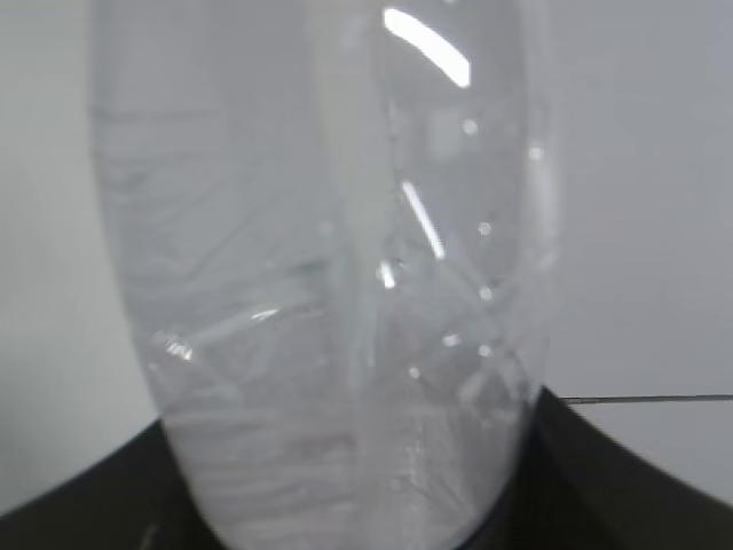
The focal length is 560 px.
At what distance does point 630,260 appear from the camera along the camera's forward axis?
396 millimetres

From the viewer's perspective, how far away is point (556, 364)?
1.304 ft

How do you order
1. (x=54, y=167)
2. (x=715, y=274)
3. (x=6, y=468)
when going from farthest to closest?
(x=715, y=274) → (x=54, y=167) → (x=6, y=468)

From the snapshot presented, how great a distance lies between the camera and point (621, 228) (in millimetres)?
398

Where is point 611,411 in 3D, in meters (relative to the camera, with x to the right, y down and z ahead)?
(0.167, 0.109, 0.390)

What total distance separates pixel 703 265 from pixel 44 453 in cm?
40.2

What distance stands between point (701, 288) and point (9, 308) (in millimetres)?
404

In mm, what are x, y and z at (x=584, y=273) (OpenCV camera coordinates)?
(153, 13, 400)

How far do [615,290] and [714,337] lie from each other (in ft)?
0.23

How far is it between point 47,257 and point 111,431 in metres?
0.10

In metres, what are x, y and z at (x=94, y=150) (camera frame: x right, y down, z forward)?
(-0.144, -0.054, 0.296)

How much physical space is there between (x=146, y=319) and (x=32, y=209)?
0.09 meters

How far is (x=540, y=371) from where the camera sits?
39.2cm

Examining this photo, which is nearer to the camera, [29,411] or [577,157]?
[29,411]

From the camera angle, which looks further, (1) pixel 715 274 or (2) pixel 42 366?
(1) pixel 715 274

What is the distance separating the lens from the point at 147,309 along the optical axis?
31.3 centimetres

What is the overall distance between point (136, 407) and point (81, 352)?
58 mm

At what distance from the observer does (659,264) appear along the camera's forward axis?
0.39 meters

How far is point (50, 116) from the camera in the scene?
26.5 centimetres

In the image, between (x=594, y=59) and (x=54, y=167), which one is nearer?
(x=54, y=167)

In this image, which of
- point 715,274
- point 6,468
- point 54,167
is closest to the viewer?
point 6,468

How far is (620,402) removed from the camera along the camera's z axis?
392 mm

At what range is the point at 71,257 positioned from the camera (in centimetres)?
27.2
